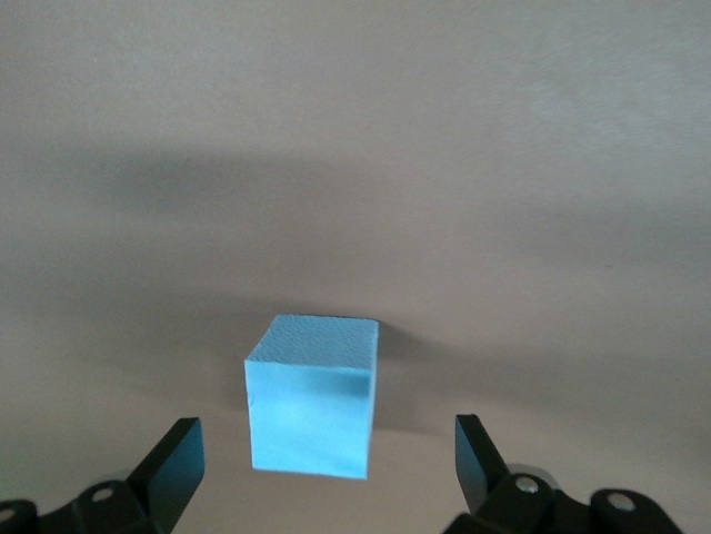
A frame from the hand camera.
Report the depth value at the blue block. Answer in m.
0.190 meters
For this photo, is pixel 583,506 or pixel 561,45 closer to the camera?
pixel 583,506
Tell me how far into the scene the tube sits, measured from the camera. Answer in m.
This photo doesn't show any tube.
Where in the image can you see the tape?
I don't see the tape anywhere in the frame.
